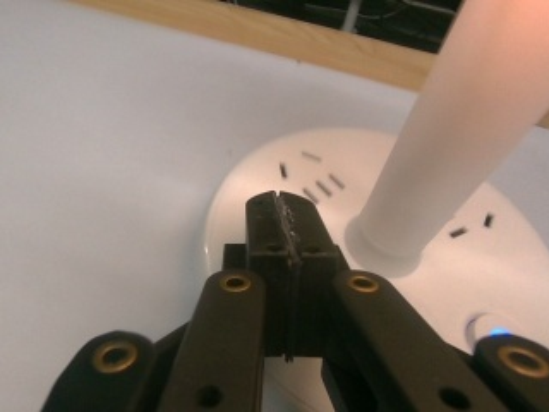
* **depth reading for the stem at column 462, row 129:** 8cm.
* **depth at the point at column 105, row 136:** 18cm.
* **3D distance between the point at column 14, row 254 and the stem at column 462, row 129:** 15cm.
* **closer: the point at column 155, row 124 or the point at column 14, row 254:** The point at column 14, row 254.
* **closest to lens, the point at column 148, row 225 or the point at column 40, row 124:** The point at column 148, row 225.
